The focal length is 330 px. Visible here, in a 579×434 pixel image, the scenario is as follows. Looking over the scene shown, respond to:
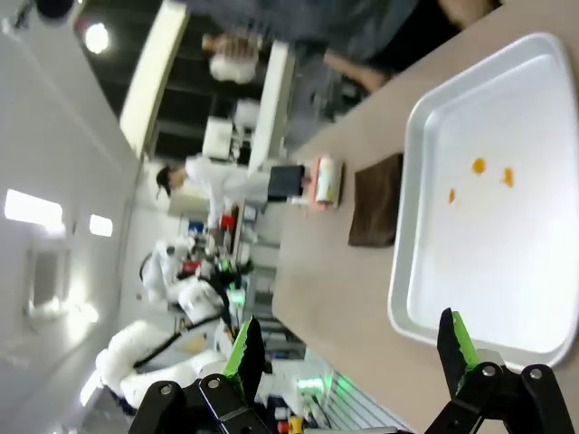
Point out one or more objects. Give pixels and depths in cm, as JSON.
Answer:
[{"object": "silver tray", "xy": [488, 226], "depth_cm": 33.3}]

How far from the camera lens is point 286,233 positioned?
1.145 meters

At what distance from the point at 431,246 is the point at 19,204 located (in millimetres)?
2613

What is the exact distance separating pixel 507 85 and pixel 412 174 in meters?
0.204

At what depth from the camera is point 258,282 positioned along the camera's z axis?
266.3cm

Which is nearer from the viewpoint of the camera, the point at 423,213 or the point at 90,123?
the point at 423,213

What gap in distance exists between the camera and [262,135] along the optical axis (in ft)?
6.768

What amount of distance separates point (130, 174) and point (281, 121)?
3.968 metres

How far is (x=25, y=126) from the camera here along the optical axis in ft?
5.753

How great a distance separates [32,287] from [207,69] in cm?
514.6

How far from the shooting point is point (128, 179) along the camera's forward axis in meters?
5.009

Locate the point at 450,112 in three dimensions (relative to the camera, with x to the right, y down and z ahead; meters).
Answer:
(0.243, -0.169, 0.425)

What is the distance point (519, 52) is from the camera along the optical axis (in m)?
0.280

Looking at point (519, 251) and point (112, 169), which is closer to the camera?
point (519, 251)

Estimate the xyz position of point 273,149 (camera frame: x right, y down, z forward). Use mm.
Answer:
(-67, -473, 1971)

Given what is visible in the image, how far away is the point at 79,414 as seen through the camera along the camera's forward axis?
313.3cm

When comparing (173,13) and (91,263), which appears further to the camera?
(173,13)

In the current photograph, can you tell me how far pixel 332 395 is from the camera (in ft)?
2.838
